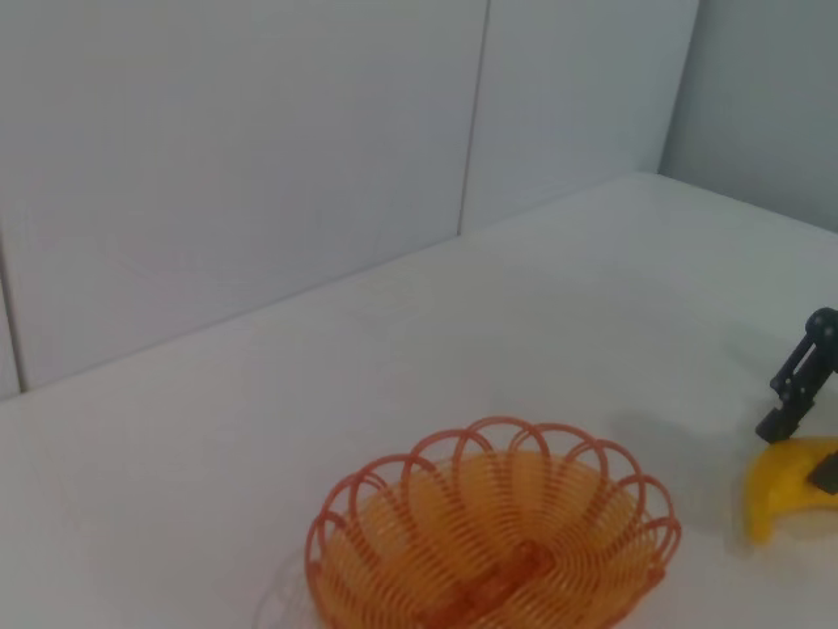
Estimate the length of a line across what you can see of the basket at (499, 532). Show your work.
True size ≈ 15.7 cm
Opposite edges: (314, 522), (677, 522)
Size in pixels = 677 - 314 = 363 px
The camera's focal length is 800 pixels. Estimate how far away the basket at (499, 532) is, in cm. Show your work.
Depth = focal length × true size / size in pixels = 800 × 15.7 / 363 = 34.6 cm
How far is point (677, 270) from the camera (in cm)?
71.1
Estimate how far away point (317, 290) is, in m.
0.61
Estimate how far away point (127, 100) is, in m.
0.44
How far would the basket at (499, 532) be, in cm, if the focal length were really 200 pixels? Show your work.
Depth = focal length × true size / size in pixels = 200 × 15.7 / 363 = 8.7 cm
